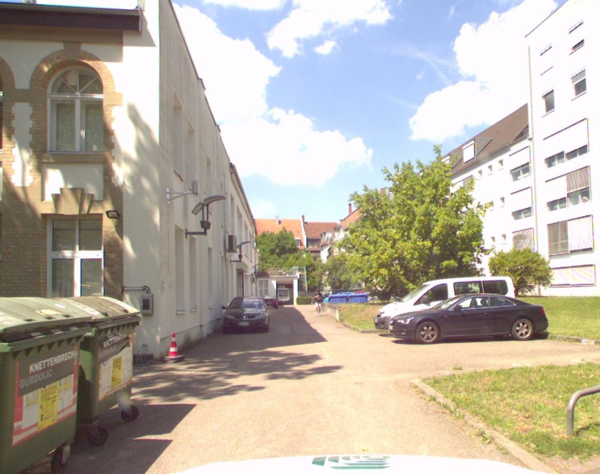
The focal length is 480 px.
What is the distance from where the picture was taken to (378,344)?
531 inches

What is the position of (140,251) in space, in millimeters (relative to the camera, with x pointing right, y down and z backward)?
(-3463, 349, -11068)

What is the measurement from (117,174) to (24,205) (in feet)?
6.85

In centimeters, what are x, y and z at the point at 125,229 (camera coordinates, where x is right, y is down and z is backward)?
(-381, -12, -1119)

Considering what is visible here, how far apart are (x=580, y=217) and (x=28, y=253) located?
30.3m

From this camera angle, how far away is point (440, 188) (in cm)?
2495

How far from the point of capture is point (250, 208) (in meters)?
40.3

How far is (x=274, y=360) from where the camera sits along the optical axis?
10.6 m

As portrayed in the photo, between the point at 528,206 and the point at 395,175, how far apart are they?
50.0 feet

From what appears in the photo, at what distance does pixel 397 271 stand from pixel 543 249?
45.3ft

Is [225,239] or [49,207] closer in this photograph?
[49,207]

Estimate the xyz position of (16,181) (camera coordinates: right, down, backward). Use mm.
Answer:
(-6144, -1159, -11367)

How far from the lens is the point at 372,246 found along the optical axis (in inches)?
952

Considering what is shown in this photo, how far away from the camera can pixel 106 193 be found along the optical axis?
11.4 m

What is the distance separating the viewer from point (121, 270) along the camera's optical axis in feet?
36.8

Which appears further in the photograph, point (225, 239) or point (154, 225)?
point (225, 239)

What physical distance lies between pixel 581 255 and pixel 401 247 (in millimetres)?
14584

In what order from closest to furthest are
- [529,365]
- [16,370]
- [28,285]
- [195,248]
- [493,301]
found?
[16,370] → [529,365] → [28,285] → [493,301] → [195,248]

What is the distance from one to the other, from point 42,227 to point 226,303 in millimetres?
12886

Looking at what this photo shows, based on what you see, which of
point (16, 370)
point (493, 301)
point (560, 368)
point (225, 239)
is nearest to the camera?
point (16, 370)

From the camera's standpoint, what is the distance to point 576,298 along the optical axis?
2649 cm

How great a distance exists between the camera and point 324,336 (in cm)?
1683
